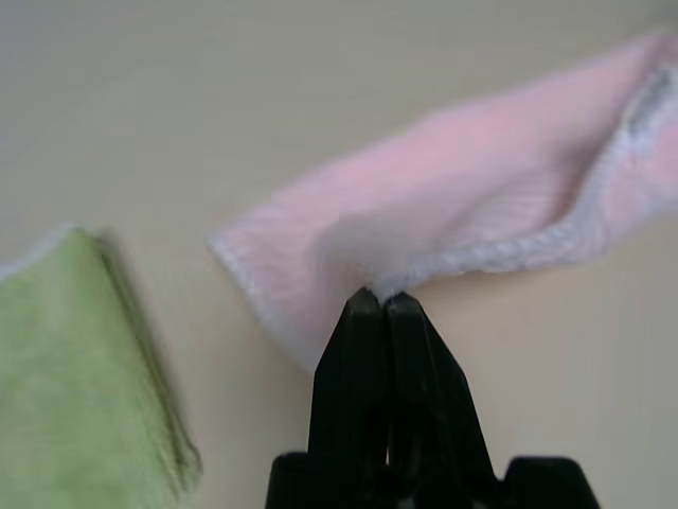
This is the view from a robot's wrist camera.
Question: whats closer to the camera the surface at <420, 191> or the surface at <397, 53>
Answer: The surface at <420, 191>

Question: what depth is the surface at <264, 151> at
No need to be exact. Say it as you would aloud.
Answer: Thirteen inches

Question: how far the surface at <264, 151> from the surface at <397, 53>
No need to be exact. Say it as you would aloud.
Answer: Six inches

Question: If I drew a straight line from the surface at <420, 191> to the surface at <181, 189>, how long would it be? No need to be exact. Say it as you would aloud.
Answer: Seven inches

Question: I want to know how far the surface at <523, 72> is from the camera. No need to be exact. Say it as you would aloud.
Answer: Thirteen inches

